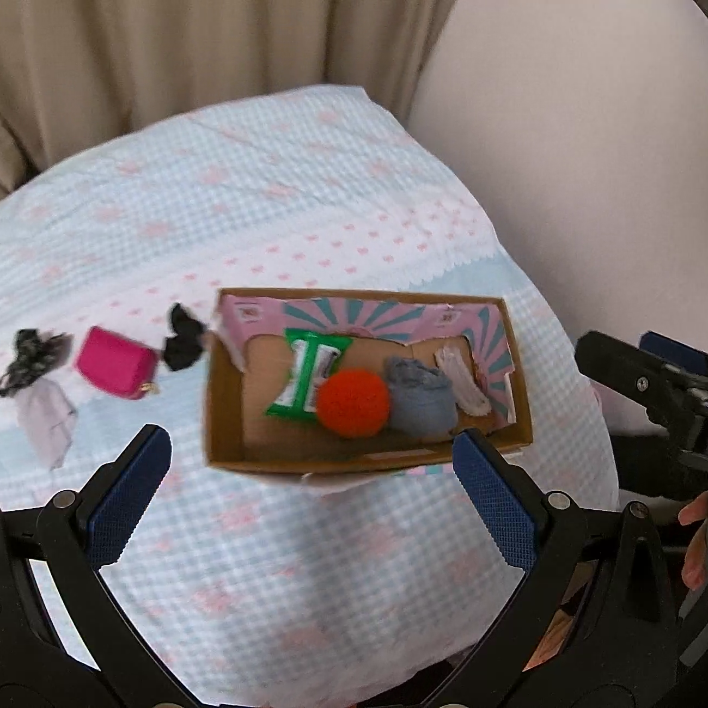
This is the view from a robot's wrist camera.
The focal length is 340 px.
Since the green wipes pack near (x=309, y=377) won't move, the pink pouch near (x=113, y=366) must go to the right in the image to meet it.
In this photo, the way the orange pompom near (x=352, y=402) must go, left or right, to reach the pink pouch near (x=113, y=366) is left.
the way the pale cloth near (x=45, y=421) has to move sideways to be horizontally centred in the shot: right.
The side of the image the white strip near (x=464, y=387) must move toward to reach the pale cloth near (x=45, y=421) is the left.
